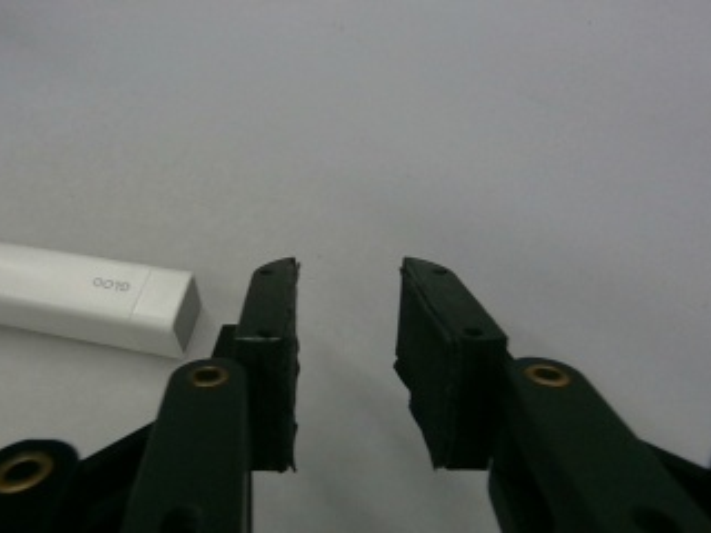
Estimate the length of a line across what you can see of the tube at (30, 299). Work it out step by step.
True size ≈ 2.3 cm
Opposite edges: (26, 329), (39, 250)
Apparent size = √((39 − 26)² + (329 − 250)²) = 80 px
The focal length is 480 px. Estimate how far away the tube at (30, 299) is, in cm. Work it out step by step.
Distance from the camera = focal length × true size ÷ apparent size = 480 × 2.3 ÷ 80 = 13.8 cm
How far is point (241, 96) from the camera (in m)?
0.216
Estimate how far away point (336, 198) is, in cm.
17.6
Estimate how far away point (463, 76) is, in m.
0.221
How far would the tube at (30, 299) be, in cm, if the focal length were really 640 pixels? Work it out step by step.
Distance from the camera = focal length × true size ÷ apparent size = 640 × 2.3 ÷ 80 = 18.4 cm
